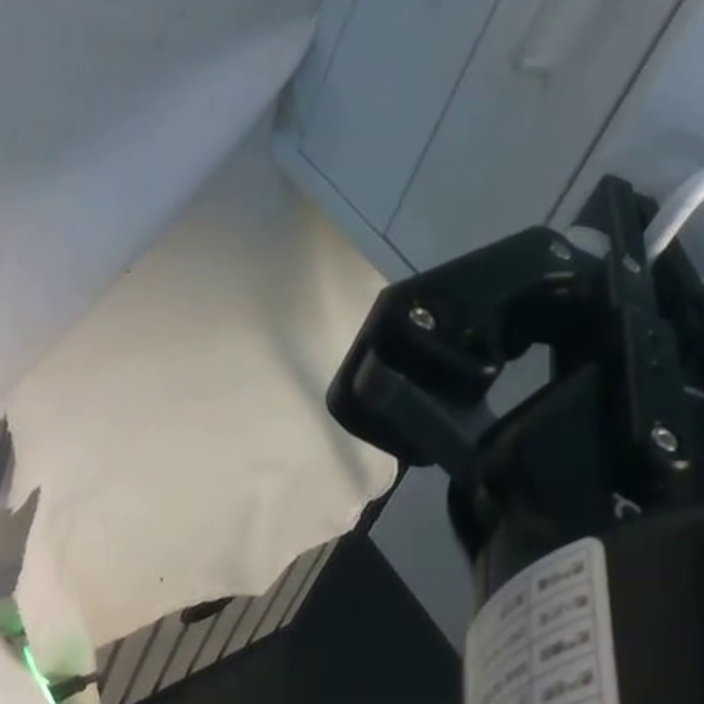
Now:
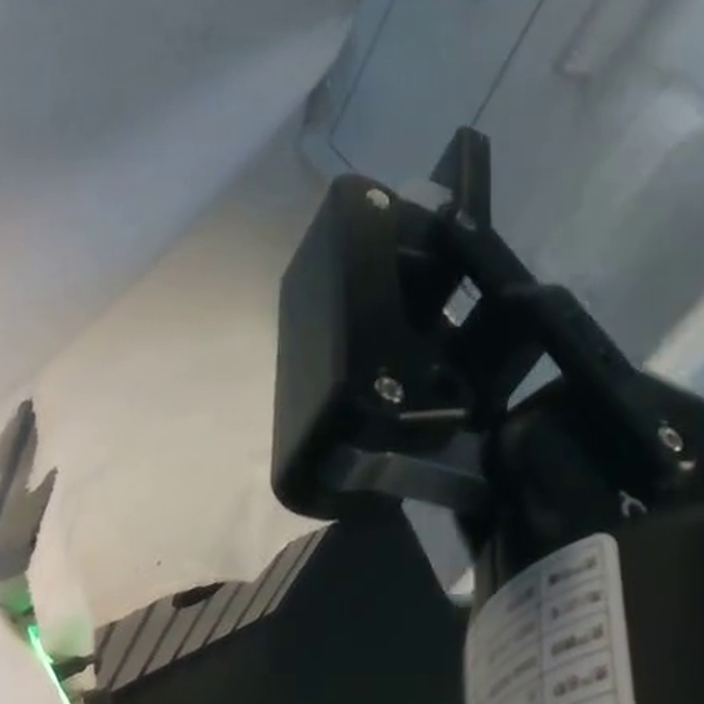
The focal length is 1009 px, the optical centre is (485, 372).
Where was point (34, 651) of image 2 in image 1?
[29, 672]
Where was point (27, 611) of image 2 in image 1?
[20, 632]
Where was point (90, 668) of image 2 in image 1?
[92, 686]
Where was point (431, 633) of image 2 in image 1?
[448, 644]
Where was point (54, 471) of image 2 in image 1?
[37, 491]
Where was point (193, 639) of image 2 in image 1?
[207, 654]
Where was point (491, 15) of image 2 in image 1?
[451, 10]
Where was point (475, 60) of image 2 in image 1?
[436, 58]
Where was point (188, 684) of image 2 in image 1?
[204, 700]
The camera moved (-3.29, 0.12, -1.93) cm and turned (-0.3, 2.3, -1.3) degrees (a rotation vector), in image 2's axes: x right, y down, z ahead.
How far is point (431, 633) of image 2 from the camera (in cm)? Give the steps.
Match in image 1: (448, 644)
Lens distortion: small
Corrected for the turn = (448, 644) rotated by (0.3, -2.3, 1.3) degrees = (401, 638)
Shift in x = 401 - 431 = -30 px
Pixels from centre = 401 - 485 = -84 px
Depth = (focal length · move right - pixels from centre · move ahead) / shift = (1009 · (-3.29) - (-84) · (-1.93)) / (-30) = (-3319.61 - 162.12) / (-30) = -3481.73 / (-30) = 116.1 cm
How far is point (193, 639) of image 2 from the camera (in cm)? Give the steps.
Match in image 1: (207, 654)
Lens distortion: small
Corrected for the turn = (207, 654) rotated by (0.3, -2.3, 1.3) degrees = (157, 645)
Shift in x = 157 - 193 = -36 px
Pixels from centre = 157 - 485 = -328 px
Depth = (focal length · move right - pixels from centre · move ahead) / shift = (1009 · (-3.29) - (-328) · (-1.93)) / (-36) = (-3319.61 - 633.04) / (-36) = -3952.65 / (-36) = 109.8 cm
